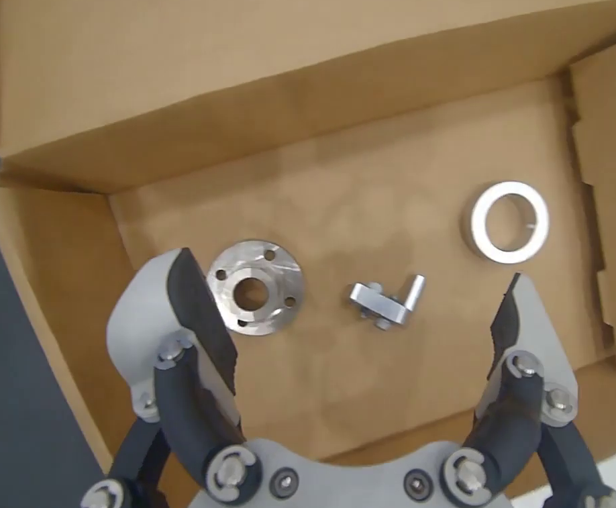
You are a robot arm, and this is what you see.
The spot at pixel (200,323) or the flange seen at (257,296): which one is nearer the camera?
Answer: The spot at pixel (200,323) is closer.
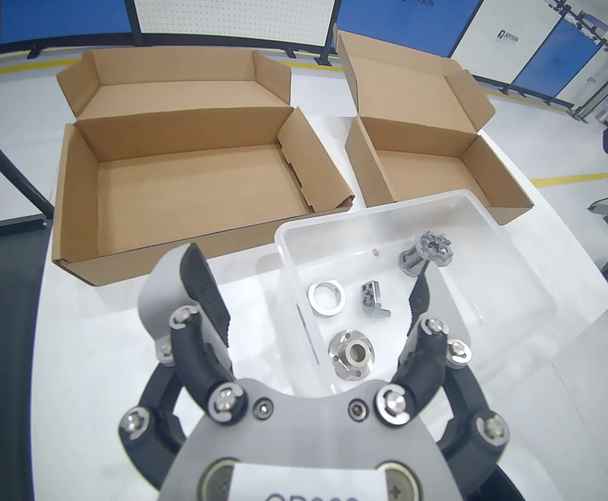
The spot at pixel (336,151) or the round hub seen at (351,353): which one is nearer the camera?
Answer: The round hub seen at (351,353) is closer.
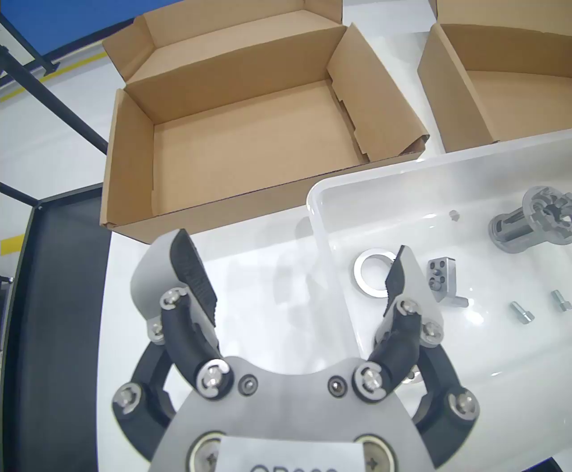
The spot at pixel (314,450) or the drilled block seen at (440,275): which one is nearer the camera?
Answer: The spot at pixel (314,450) is closer.
